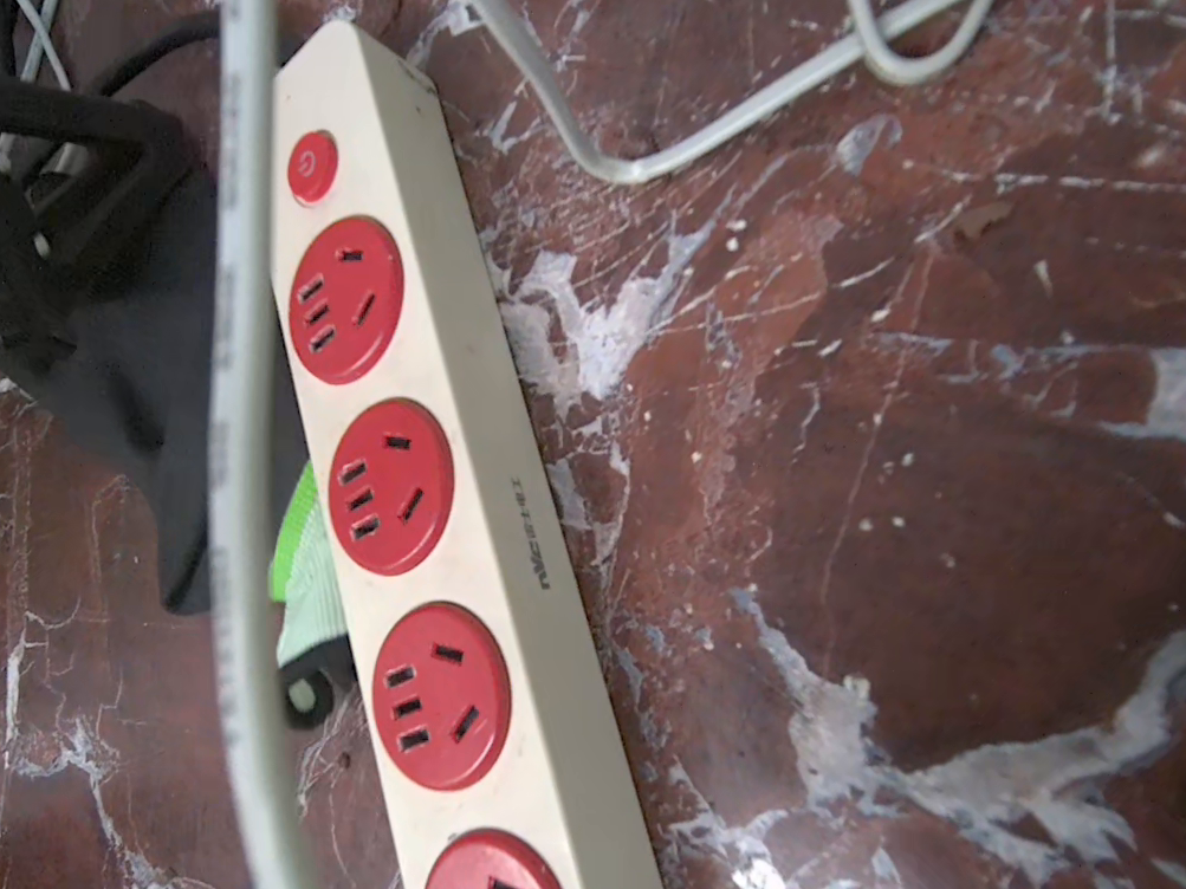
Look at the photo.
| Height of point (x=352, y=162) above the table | 3 cm |
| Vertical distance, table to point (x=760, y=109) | 0 cm |
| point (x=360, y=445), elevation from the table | 3 cm |
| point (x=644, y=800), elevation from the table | 0 cm |
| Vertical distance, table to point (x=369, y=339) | 3 cm |
